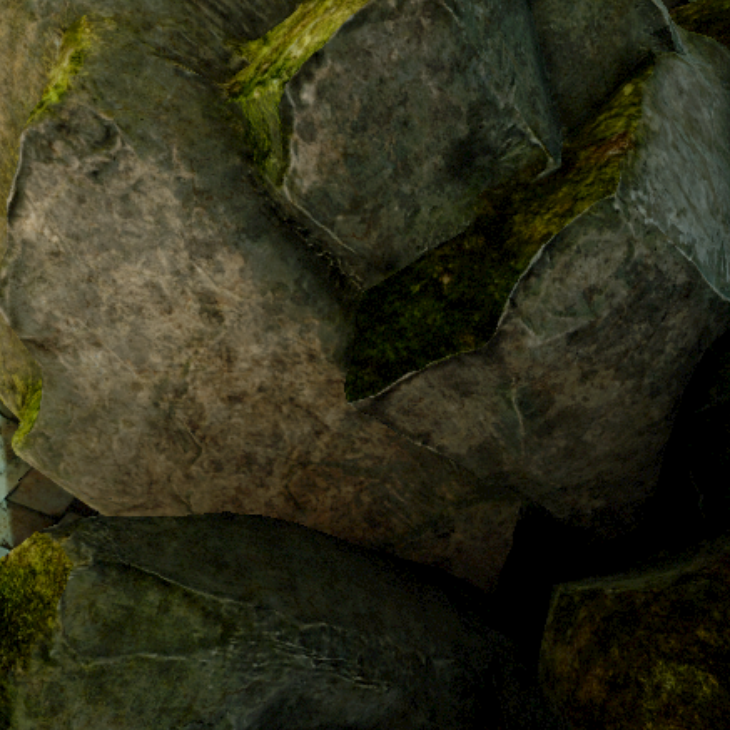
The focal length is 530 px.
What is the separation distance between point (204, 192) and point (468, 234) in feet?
4.90

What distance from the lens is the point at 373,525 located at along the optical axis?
4.10m

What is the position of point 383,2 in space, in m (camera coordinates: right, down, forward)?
(0.09, -1.77, 2.48)

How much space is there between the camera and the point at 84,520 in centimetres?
298

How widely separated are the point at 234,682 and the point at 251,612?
0.29 m

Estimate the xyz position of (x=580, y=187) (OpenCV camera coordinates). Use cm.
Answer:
(111, -91, 258)

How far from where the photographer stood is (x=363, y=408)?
3144mm

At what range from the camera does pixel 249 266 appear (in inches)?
125

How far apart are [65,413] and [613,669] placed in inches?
141

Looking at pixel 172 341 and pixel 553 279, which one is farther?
pixel 172 341

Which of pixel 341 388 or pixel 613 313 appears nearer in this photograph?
pixel 613 313

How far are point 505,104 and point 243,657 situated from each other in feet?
10.1

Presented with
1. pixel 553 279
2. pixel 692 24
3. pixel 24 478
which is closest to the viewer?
pixel 553 279

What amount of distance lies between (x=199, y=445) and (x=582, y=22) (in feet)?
12.3

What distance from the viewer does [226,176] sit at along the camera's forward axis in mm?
3056

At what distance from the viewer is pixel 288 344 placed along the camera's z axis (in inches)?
134

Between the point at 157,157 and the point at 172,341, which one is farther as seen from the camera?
the point at 172,341

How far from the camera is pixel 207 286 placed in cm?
321

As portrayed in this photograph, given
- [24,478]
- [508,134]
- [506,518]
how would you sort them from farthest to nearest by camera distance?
[24,478]
[506,518]
[508,134]

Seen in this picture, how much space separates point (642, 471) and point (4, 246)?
15.0 feet

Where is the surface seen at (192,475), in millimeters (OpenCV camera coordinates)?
(-1174, 749, 3918)

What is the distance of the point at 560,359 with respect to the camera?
2.80 metres

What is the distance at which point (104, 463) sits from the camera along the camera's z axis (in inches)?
153
